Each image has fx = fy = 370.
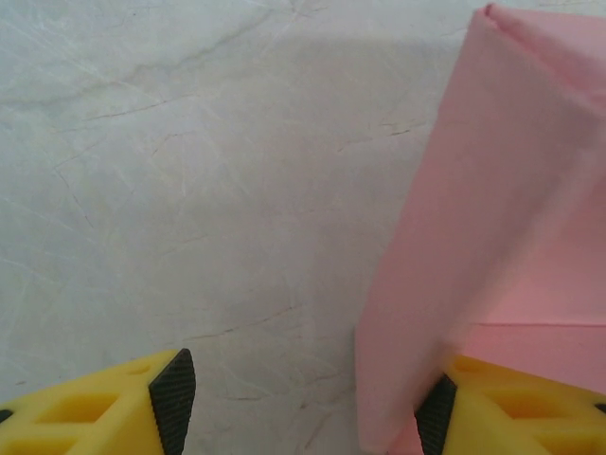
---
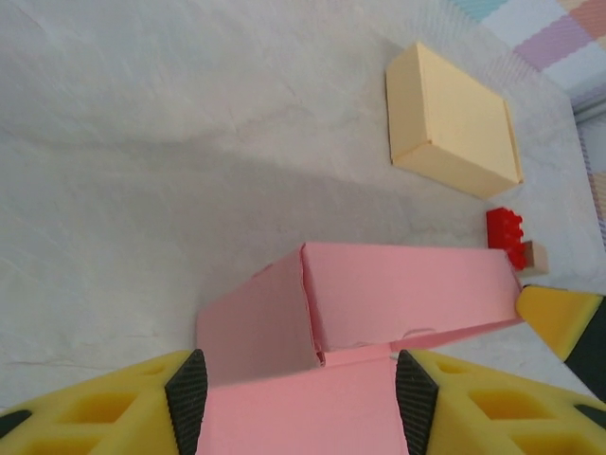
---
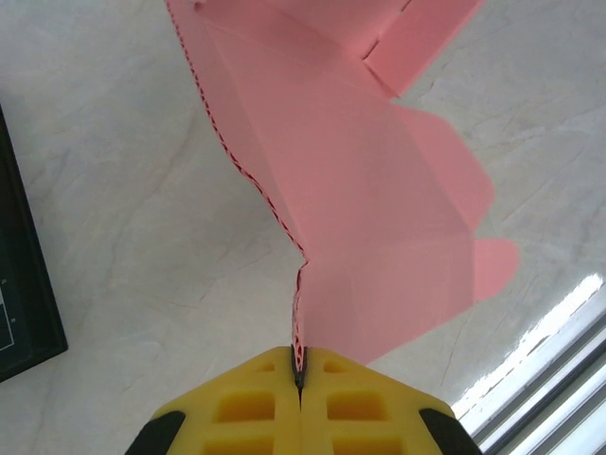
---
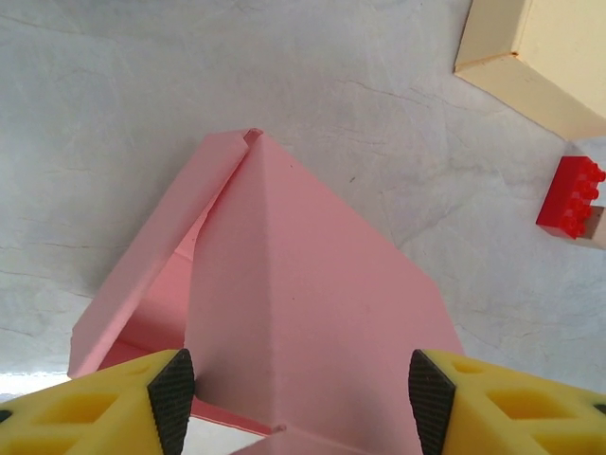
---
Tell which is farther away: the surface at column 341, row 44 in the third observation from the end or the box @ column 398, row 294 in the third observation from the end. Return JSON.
{"answer": "surface at column 341, row 44 in the third observation from the end"}
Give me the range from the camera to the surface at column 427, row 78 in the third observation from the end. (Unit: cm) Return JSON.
{"answer_cm": 33}
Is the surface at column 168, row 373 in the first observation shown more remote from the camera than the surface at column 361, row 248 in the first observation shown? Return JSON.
{"answer": false}
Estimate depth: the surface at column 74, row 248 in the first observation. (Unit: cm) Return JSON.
{"answer_cm": 13}
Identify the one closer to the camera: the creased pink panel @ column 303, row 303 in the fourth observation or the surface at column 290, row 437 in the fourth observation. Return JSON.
{"answer": "surface at column 290, row 437 in the fourth observation"}
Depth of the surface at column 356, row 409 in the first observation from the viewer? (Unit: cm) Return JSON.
{"answer_cm": 13}
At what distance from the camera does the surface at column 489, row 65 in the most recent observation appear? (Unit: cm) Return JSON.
{"answer_cm": 23}
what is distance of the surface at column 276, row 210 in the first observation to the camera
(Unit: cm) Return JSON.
{"answer_cm": 14}
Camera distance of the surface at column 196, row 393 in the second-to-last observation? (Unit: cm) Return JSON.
{"answer_cm": 7}
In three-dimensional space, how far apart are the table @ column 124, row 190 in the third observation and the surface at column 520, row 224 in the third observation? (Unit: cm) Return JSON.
{"answer_cm": 39}
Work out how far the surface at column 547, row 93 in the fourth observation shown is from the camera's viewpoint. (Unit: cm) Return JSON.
{"answer_cm": 24}
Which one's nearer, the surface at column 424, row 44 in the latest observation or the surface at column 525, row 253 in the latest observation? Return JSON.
{"answer": "surface at column 424, row 44 in the latest observation"}
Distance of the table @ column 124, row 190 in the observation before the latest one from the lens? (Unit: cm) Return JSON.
{"answer_cm": 40}
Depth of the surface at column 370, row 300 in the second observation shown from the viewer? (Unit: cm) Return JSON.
{"answer_cm": 14}
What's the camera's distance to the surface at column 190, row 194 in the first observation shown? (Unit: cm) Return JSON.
{"answer_cm": 14}
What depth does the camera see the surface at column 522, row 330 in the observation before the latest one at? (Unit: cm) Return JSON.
{"answer_cm": 32}
